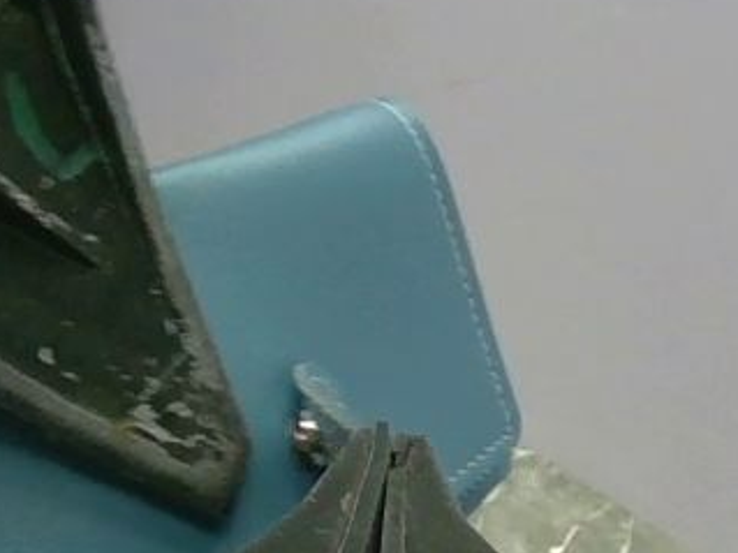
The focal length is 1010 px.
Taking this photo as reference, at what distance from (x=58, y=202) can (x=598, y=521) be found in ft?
2.042

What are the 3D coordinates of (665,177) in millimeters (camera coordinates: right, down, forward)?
(192, -64, 643)

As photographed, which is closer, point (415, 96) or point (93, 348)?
point (93, 348)

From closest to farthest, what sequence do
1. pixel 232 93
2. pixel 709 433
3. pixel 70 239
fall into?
pixel 70 239
pixel 709 433
pixel 232 93

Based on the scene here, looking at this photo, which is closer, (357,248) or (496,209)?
(357,248)

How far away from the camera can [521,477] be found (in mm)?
707

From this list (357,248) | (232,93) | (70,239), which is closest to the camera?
(70,239)

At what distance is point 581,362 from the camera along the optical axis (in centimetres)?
70.7

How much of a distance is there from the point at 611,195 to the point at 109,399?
568mm

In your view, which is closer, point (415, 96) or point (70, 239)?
point (70, 239)

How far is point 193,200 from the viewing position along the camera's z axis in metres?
0.156

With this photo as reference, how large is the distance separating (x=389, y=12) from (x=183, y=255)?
58.4cm

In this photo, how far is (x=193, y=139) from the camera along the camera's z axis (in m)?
0.820

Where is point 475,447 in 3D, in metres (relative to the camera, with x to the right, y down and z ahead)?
(0.019, 0.030, 0.176)

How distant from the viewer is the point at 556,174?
2.225 ft

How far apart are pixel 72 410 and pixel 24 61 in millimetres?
49

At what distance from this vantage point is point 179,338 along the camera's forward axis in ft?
0.471

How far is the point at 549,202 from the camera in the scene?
68.6 cm

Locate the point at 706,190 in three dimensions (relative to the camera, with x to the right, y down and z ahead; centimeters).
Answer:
(21.6, -5.4, 63.3)

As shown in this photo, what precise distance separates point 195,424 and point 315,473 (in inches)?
0.91

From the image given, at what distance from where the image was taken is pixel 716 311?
65.0cm

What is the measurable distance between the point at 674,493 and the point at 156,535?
0.624 metres

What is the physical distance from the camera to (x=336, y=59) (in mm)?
736
